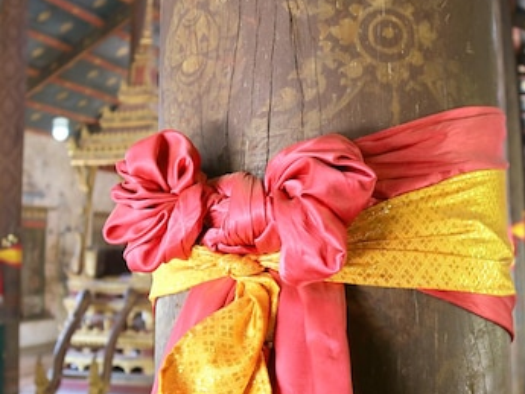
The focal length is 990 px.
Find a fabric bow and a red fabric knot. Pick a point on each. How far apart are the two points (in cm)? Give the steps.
Fabric bow: pixel (292, 355), depth ~ 119.2 cm
Red fabric knot: pixel (241, 204), depth ~ 118.4 cm
Difference across the image ~ 19.1 cm
Depth difference = 119.2 - 118.4 = 0.8 cm
Total distance = sqrt(difference across the image**2 + depth difference**2) = sqrt(19.1**2 + 0.8**2) = 19.1 cm
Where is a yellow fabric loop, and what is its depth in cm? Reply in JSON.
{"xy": [376, 256], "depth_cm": 124.9}
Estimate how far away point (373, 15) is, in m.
1.283
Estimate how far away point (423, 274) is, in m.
1.263
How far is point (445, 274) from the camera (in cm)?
127.4
